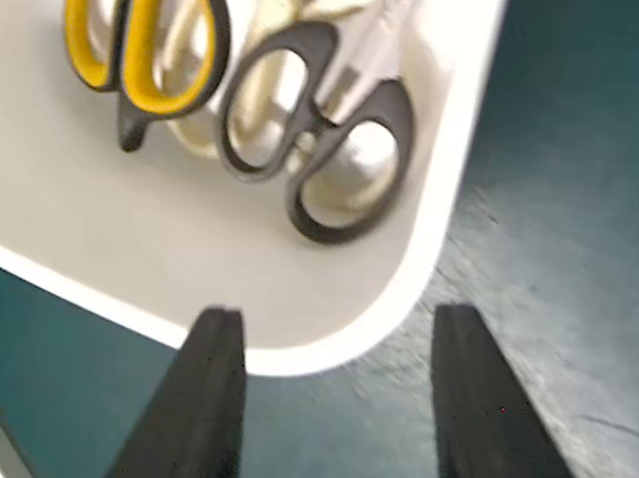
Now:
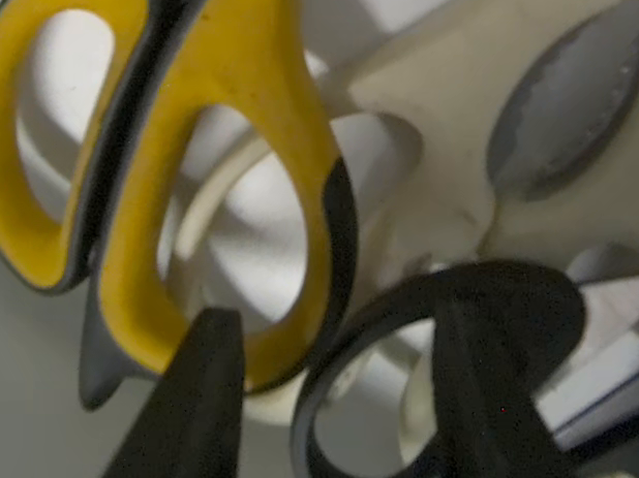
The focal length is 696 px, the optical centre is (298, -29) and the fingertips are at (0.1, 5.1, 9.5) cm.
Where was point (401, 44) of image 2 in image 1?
out of view
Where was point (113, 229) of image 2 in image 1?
[126, 46]
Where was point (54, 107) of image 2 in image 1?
[101, 7]
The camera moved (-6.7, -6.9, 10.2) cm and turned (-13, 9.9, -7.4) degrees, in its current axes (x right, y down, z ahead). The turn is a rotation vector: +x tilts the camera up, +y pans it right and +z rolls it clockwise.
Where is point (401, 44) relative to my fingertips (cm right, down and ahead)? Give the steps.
Same point in image 1: out of view, so can't triangulate
Depth by eye: about 10.3 cm
Right of the camera = (x - centre x) * depth / focal length = (401 - 298) * 10.3 / 696 = 1.5 cm
Down from the camera = (y - centre y) * depth / focal length = (44 - (-29)) * 10.3 / 696 = 1.1 cm
Offset = (right, down, depth) - fingertips = (1.5, 1.1, 10.3) - (0.1, 5.1, 9.5) = (1.4, -4.0, 0.8) cm
Between the fingers? no
